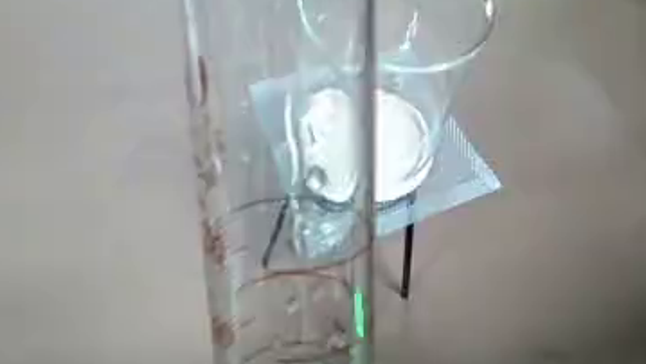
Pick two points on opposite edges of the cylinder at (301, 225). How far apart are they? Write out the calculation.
True size: about 3.2 cm
Opposite edges: (202, 225), (373, 225)
Size in pixels = 373 - 202 = 171 px
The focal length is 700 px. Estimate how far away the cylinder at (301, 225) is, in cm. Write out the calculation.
Distance from the camera = focal length * true size / size in pixels = 700 * 3.2 / 171 = 13.1 cm
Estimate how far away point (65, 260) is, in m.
0.500
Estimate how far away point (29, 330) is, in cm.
47.0
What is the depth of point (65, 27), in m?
0.617
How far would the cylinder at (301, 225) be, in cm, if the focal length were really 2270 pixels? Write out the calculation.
Distance from the camera = focal length * true size / size in pixels = 2270 * 3.2 / 171 = 42.5 cm
